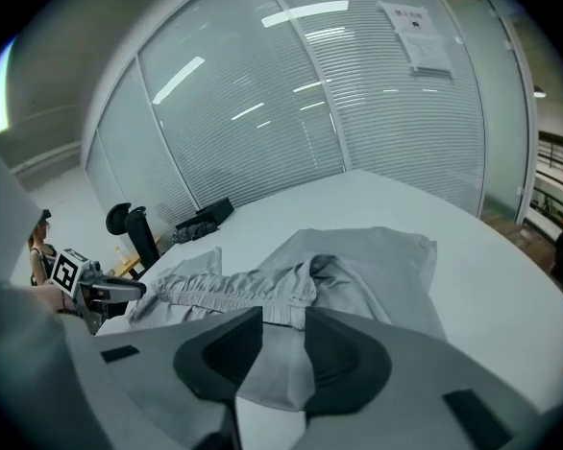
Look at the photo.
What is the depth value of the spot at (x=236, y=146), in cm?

77.0 cm

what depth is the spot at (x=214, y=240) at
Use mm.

472 mm

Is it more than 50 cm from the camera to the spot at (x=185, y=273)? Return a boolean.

false

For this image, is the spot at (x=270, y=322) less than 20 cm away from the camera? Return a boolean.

true

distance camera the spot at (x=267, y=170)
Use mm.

807 mm

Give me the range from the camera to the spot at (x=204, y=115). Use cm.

70.0 cm

